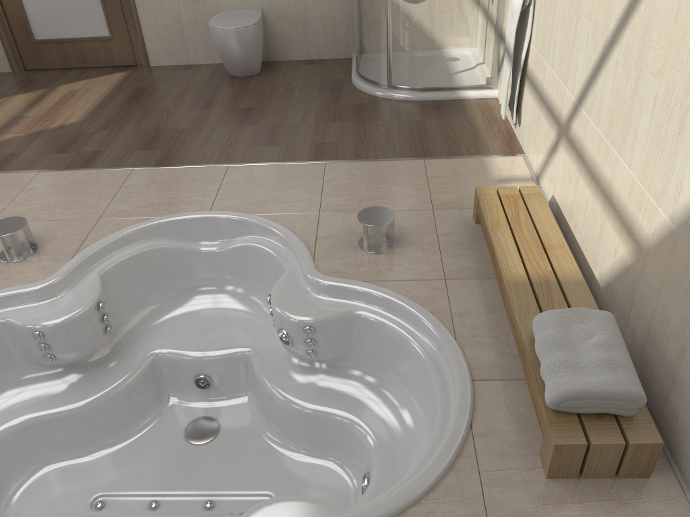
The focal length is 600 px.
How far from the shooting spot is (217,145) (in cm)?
329

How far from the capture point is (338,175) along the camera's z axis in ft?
9.60

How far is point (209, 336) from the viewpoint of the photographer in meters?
2.60

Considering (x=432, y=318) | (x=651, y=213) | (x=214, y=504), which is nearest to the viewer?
(x=651, y=213)

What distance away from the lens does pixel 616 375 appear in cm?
149

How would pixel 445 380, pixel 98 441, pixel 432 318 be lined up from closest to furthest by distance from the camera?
pixel 445 380, pixel 432 318, pixel 98 441

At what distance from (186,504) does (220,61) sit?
10.8ft

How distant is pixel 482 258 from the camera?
90.8 inches

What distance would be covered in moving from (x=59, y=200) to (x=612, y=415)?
2.54 m

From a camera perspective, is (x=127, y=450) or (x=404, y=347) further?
(x=127, y=450)

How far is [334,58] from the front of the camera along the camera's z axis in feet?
14.5

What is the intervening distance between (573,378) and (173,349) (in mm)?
1681

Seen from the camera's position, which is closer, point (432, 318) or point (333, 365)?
point (432, 318)

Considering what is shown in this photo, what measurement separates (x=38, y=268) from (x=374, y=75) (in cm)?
230

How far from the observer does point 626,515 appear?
56.4 inches

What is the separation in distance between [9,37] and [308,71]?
2.24 meters

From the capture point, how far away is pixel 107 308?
2.41 meters

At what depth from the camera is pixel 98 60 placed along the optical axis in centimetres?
450

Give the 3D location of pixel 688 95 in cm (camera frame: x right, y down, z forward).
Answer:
(83, -39, 144)

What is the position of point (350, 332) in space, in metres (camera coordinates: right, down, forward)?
(0.02, 0.27, 2.21)

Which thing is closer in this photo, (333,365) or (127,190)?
(333,365)

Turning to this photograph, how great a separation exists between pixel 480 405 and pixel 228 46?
3084 millimetres

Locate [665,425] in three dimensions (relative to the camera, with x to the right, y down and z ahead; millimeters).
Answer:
(858, 446, 1599)
